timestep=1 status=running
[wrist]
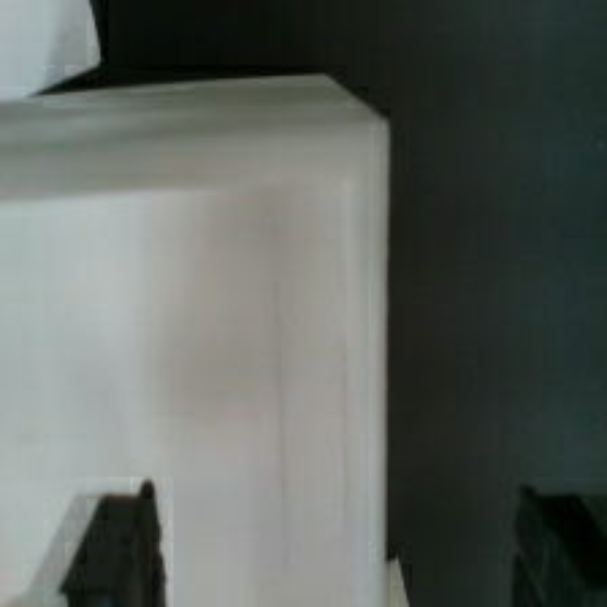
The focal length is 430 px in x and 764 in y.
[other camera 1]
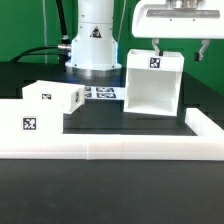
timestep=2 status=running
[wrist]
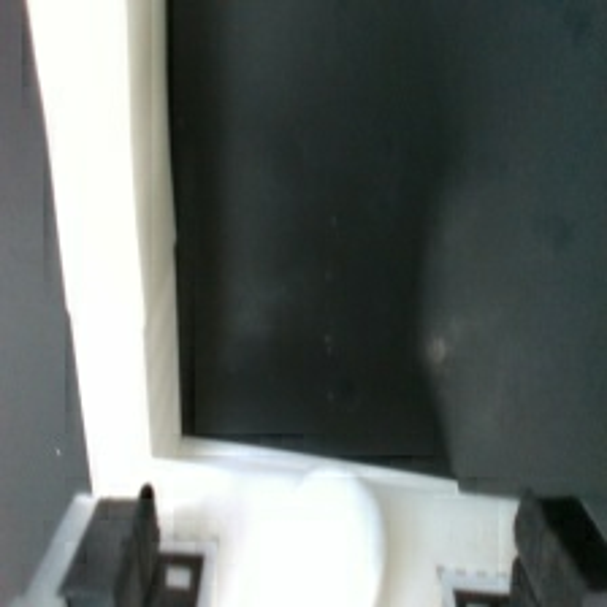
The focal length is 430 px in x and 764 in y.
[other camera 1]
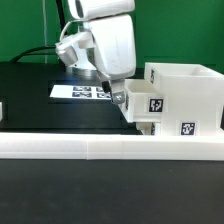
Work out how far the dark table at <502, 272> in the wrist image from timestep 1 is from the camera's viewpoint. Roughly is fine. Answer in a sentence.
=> The dark table at <502, 272> in the wrist image from timestep 1 appears at a camera distance of 8 in.
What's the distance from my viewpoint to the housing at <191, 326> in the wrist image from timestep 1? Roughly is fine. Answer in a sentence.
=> The z-distance from the camera to the housing at <191, 326> in the wrist image from timestep 1 is 8 in.
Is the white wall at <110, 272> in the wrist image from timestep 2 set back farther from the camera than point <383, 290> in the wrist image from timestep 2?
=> nope
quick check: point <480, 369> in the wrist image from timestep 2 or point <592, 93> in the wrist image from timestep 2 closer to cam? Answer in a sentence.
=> Comparing point <480, 369> in the wrist image from timestep 2 and point <592, 93> in the wrist image from timestep 2, the smaller distance from the camera belongs to point <592, 93> in the wrist image from timestep 2.
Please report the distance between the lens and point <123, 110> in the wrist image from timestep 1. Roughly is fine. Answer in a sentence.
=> The range from the camera to point <123, 110> in the wrist image from timestep 1 is 7 in.
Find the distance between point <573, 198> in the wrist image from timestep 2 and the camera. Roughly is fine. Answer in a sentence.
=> Point <573, 198> in the wrist image from timestep 2 appears at a camera distance of 5 in.
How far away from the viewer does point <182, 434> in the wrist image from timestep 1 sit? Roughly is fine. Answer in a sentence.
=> The depth at point <182, 434> in the wrist image from timestep 1 is 8 in.
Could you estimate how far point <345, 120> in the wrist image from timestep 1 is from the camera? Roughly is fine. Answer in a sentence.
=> In camera coordinates, point <345, 120> in the wrist image from timestep 1 has a depth of 7 in.
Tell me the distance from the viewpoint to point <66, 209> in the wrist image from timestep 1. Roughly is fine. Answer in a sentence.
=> The distance from the camera to point <66, 209> in the wrist image from timestep 1 is 7 in.
